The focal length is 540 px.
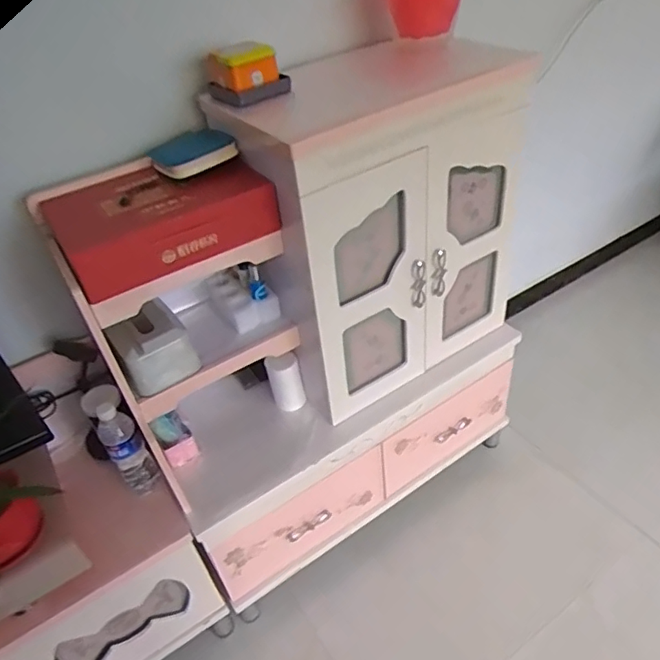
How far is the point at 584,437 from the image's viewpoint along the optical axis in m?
1.58

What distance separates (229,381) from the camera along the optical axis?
4.040 ft

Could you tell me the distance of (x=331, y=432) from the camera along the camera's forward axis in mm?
1164

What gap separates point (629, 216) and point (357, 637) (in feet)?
6.27

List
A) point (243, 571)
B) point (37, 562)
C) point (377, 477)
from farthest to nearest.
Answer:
1. point (377, 477)
2. point (243, 571)
3. point (37, 562)

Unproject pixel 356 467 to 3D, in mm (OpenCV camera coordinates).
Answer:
(59, 308, 1211)

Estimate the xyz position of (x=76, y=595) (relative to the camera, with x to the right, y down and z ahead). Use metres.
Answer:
(-0.429, 0.449, 0.915)

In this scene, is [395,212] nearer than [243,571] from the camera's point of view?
Yes

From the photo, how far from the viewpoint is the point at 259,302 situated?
3.460 ft

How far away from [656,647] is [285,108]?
139.0cm

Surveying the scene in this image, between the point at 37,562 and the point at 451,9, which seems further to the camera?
the point at 451,9

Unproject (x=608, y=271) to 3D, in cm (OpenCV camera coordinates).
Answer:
(113.6, -23.7, 220.5)

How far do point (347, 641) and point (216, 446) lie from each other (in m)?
0.63

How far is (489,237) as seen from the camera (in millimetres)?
1137

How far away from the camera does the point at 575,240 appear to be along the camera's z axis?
2196mm

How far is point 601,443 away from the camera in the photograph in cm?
154.8

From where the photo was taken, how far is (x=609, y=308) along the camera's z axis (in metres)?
2.06

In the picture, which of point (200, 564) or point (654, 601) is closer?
point (200, 564)

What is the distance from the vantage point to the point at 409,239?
993 millimetres

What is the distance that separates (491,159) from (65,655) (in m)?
1.24

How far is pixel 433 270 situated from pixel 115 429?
2.190 feet

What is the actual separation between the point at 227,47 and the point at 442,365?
783mm

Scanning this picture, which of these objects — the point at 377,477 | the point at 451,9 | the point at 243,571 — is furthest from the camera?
the point at 377,477
